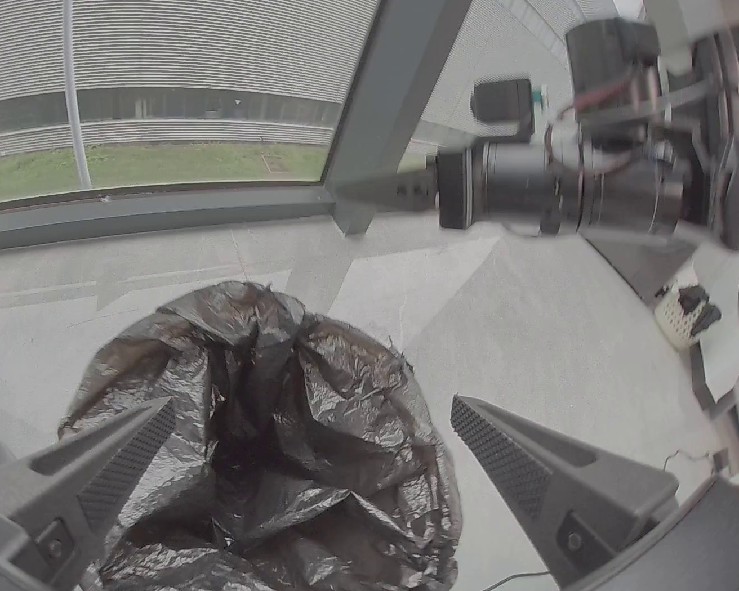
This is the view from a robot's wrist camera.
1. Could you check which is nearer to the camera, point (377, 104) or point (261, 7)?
point (261, 7)
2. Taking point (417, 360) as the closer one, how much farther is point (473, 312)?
14.9 centimeters
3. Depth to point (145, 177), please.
43.9 centimeters
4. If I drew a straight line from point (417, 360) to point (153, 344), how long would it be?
46.1 centimeters
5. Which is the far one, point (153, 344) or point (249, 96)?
point (249, 96)
